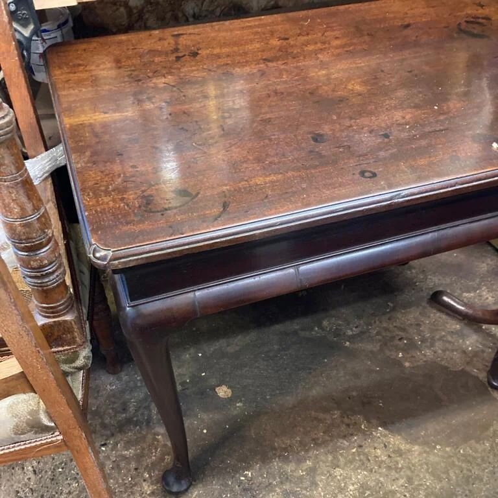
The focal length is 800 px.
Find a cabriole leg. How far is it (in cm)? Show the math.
Position in the image: (163, 399)
Endpoints: (146, 332), (185, 490)
Size in the image = √((185 − 146)² + (490 − 332)²) = 163 px
Physical size ≈ 38.8 cm
Depth = focal length × physical size / size in the image = 800 × 38.8 / 163 = 190.4 cm
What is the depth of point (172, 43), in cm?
219.2
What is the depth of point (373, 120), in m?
1.878
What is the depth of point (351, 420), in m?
2.402
